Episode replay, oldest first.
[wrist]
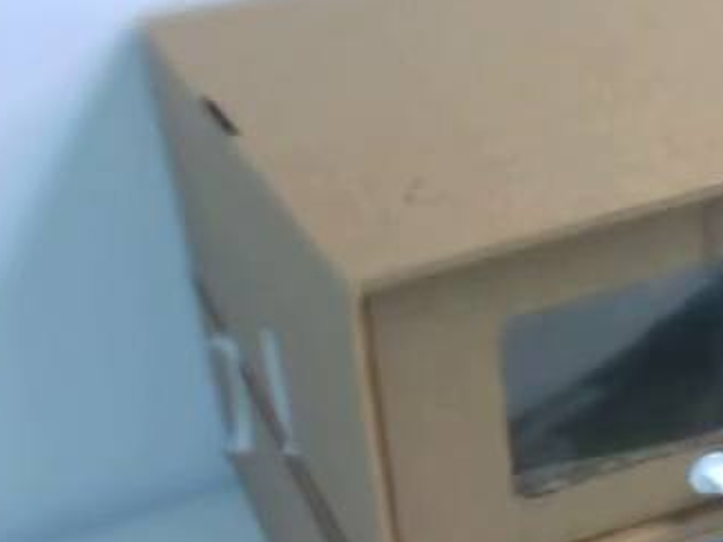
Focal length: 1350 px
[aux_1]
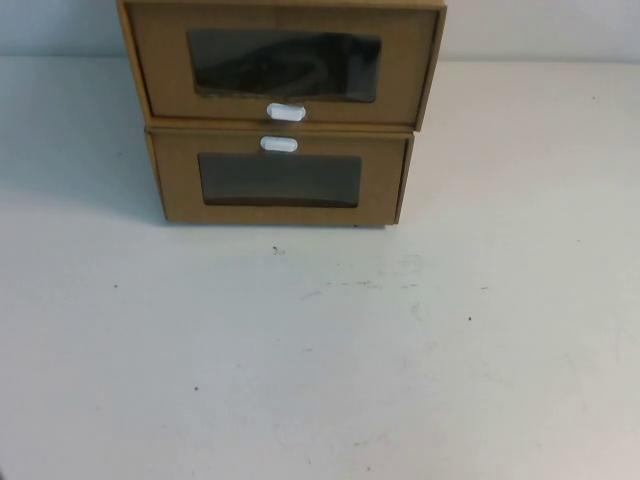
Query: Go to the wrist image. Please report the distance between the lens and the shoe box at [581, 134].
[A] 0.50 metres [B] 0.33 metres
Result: [A] 0.50 metres
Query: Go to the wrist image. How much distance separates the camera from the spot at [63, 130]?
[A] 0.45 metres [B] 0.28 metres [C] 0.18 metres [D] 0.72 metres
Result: [D] 0.72 metres
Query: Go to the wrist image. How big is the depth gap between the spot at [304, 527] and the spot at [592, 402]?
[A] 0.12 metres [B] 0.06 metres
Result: [A] 0.12 metres
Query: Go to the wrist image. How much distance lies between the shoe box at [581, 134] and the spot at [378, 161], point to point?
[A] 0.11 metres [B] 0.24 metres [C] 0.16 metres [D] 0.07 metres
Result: [D] 0.07 metres
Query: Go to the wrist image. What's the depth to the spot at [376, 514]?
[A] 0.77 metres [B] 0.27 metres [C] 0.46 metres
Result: [C] 0.46 metres
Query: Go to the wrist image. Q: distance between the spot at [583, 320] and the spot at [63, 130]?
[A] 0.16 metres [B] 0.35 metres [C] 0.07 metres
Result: [B] 0.35 metres
